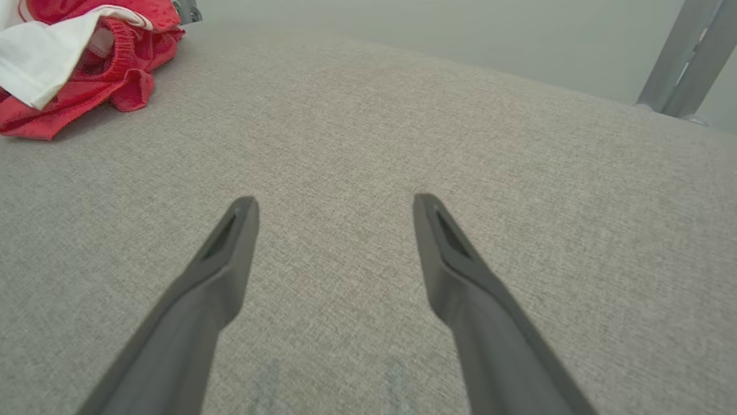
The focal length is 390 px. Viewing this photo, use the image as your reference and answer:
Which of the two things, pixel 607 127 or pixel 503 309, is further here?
pixel 607 127

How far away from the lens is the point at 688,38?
51.2 cm

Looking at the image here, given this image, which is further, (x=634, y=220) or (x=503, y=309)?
(x=634, y=220)

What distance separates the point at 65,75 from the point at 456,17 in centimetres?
56.3

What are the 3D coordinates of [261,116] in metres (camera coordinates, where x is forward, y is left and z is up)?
(0.280, 0.078, 0.067)

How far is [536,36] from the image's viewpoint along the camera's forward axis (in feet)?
1.941

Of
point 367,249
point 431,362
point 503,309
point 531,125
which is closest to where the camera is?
point 503,309

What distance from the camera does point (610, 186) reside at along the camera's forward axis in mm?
233

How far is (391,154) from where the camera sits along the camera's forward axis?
24.9 centimetres

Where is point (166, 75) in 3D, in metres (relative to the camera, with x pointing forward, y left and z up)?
(0.338, 0.187, 0.122)

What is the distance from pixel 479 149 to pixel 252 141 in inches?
5.80

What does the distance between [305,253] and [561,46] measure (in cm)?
56.1

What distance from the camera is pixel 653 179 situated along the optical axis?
240 millimetres

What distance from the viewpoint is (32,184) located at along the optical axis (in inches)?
9.10

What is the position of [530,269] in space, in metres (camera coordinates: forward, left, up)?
(0.189, -0.072, -0.027)

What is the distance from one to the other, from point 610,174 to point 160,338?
252 mm

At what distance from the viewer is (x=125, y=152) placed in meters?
0.251

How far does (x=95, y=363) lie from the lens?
0.515 ft

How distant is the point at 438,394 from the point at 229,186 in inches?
6.06

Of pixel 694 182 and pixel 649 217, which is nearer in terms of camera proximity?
pixel 649 217

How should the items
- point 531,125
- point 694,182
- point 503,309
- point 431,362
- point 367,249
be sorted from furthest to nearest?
point 531,125 → point 694,182 → point 367,249 → point 431,362 → point 503,309

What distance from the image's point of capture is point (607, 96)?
598 millimetres

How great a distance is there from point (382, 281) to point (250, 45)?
0.323m
